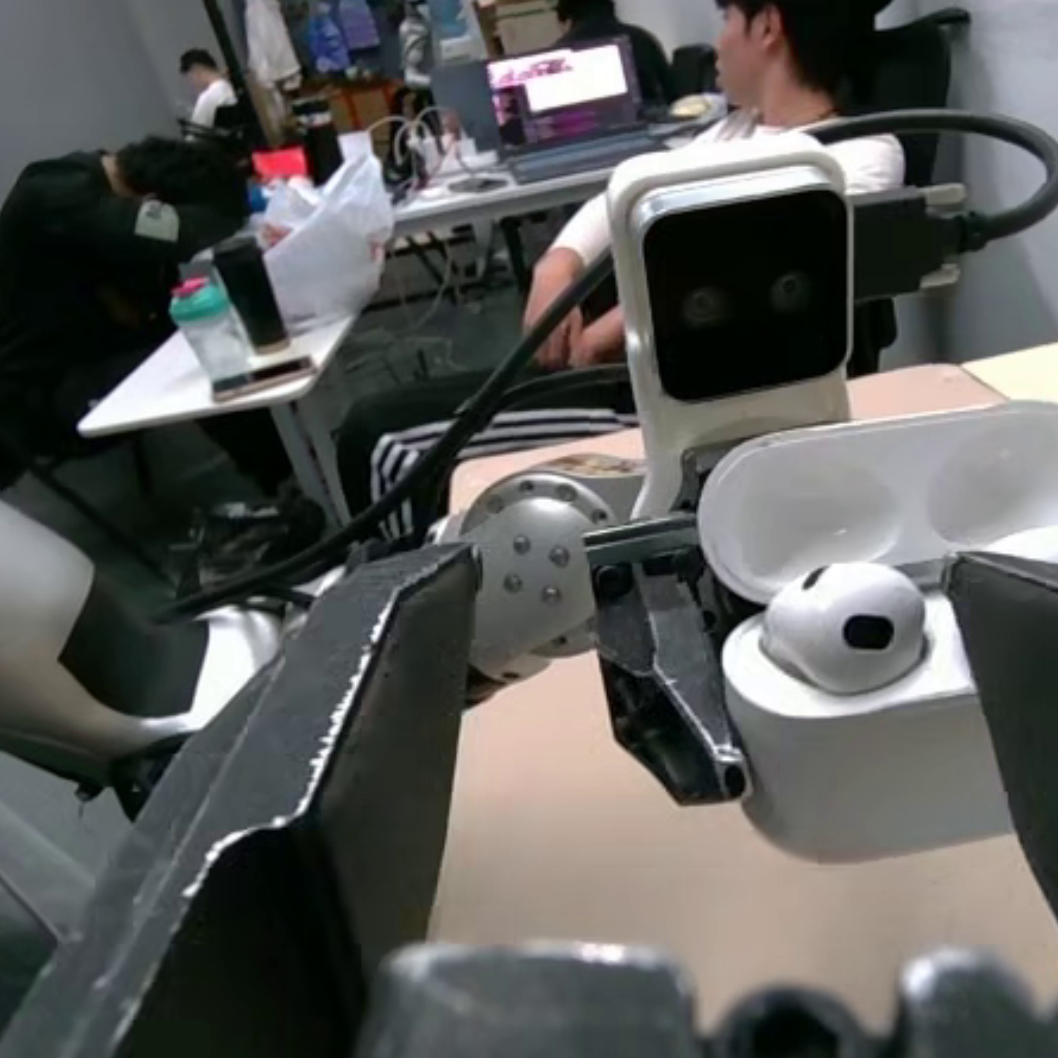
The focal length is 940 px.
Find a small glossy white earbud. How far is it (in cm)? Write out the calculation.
Location: (842, 626)
Endpoints: (766, 628), (923, 628)
Span in pixels = 923 − 766 = 157 px
Real span ≈ 2.0 cm
Depth = focal length × real span / span in pixels = 940 × 2.0 / 157 = 12.0 cm
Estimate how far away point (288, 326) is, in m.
1.610
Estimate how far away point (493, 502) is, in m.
0.288
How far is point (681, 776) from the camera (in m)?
0.129
